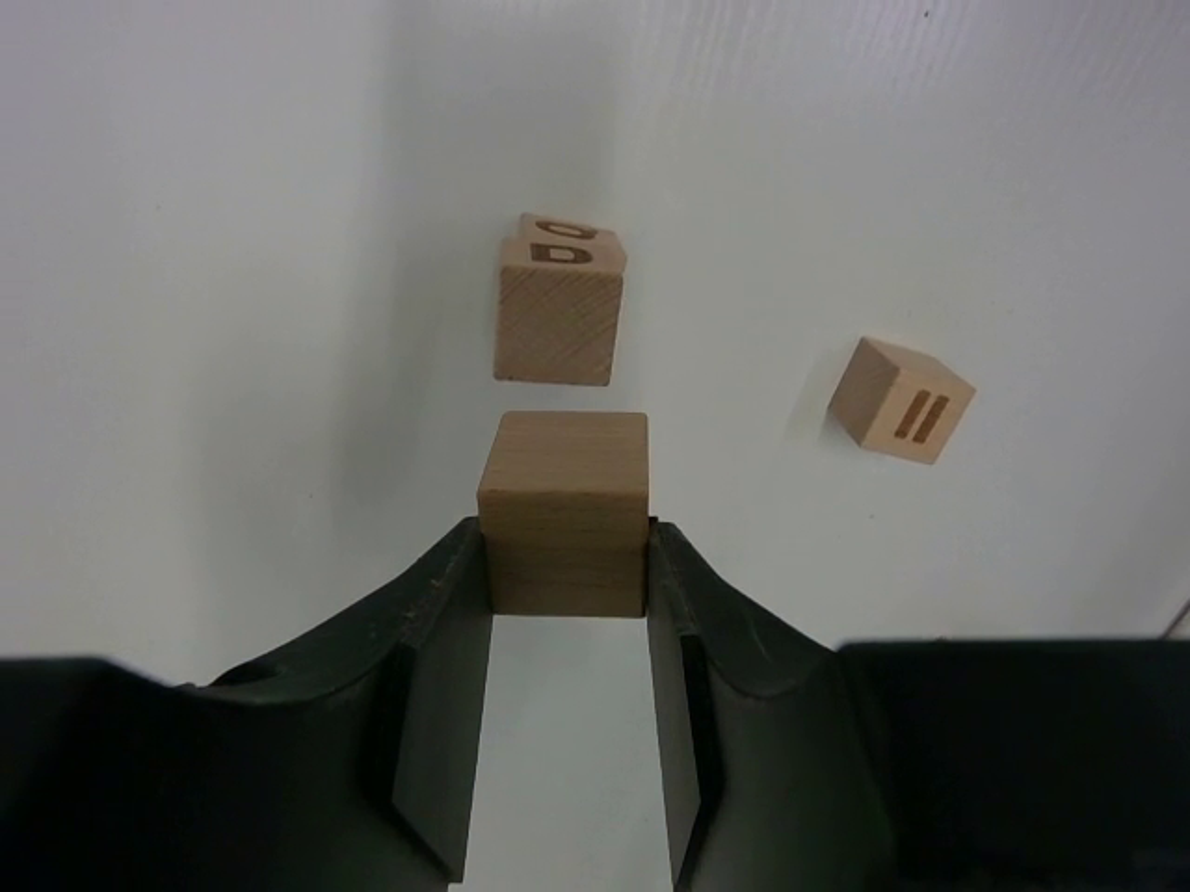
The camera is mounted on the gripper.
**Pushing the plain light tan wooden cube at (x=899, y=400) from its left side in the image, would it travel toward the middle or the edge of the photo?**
the edge

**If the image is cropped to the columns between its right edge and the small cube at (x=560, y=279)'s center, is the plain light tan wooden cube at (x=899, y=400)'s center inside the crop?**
yes

